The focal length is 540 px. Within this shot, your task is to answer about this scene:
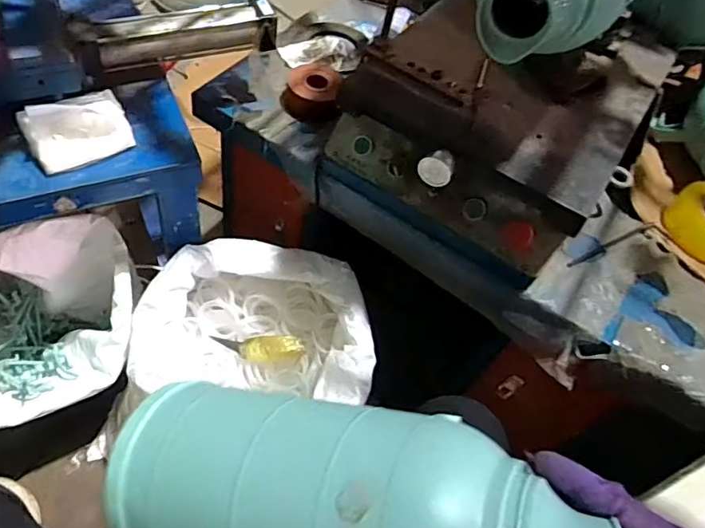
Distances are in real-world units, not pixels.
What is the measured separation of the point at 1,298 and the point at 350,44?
2.590 feet

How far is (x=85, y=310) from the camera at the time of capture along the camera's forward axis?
987 mm

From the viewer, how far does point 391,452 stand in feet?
1.134

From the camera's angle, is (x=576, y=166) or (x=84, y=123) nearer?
(x=84, y=123)

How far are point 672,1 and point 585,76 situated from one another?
323 millimetres

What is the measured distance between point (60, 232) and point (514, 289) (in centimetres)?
67.5

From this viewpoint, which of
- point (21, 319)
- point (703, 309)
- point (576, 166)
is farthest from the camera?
point (21, 319)

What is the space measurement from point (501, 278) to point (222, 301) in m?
0.435

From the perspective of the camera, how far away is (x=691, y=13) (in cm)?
94.5

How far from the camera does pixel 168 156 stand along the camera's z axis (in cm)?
70.4

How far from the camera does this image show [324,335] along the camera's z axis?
855mm

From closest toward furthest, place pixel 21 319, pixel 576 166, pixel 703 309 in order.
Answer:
pixel 576 166 < pixel 703 309 < pixel 21 319

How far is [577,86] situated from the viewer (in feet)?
2.481

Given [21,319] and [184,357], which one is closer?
[184,357]

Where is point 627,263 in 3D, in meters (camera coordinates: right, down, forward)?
(0.389, -0.004, 0.830)

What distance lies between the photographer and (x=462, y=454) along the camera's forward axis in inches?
13.98

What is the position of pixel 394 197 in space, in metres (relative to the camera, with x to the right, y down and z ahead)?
(0.056, -0.100, 0.795)

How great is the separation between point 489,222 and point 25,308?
792mm

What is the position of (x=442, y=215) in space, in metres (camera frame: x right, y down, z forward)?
(0.123, -0.071, 0.782)

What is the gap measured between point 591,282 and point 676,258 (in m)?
0.152

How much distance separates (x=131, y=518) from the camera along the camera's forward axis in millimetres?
415

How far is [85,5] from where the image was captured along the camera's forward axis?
34.00 inches

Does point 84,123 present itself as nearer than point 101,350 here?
Yes
